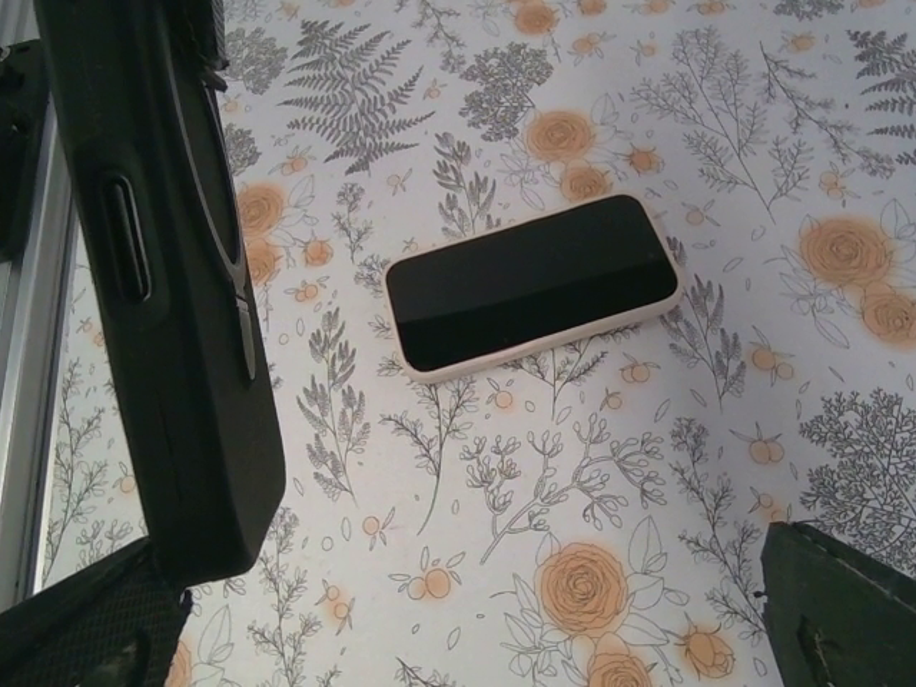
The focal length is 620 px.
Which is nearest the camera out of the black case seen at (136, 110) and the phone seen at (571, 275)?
the black case
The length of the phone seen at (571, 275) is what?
14.8 cm
